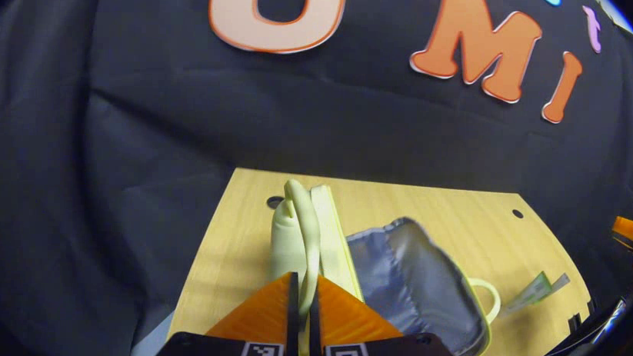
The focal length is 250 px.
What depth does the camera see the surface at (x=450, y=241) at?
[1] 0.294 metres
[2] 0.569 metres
2

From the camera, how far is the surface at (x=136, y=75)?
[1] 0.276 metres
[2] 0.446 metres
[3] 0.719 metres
2

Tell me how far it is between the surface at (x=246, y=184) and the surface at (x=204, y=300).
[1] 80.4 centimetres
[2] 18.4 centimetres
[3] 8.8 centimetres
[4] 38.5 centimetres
4

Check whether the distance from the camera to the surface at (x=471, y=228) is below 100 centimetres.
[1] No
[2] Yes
2

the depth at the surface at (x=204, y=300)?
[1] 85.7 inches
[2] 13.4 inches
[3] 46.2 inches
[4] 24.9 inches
2

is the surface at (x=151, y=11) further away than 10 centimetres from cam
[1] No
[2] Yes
2

